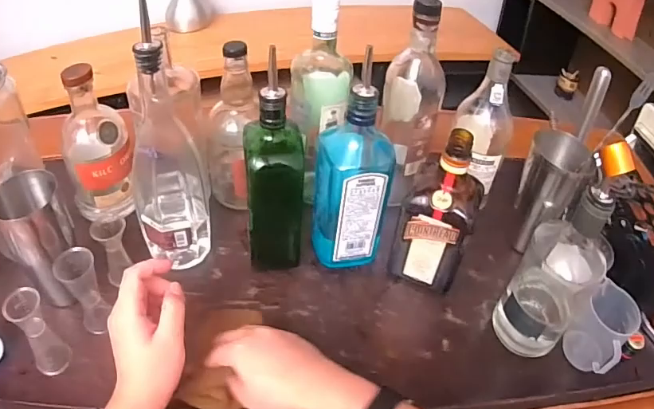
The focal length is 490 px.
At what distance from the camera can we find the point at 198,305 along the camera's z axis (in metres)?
0.56

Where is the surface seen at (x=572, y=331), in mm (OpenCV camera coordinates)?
(318, 151, 556)

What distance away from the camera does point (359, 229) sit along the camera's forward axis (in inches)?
22.54

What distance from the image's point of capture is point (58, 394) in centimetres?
49.5

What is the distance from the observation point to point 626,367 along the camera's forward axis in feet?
1.76

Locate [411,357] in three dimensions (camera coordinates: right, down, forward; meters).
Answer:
(0.098, 0.172, 0.535)

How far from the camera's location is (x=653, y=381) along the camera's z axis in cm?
51.7

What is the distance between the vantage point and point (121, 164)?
59.0cm

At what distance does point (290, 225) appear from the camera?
1.838ft

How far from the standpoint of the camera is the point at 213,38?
1.48 metres

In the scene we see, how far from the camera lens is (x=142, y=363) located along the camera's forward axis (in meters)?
0.38

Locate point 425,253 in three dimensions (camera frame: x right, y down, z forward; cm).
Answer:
(11.5, 5.5, 56.2)
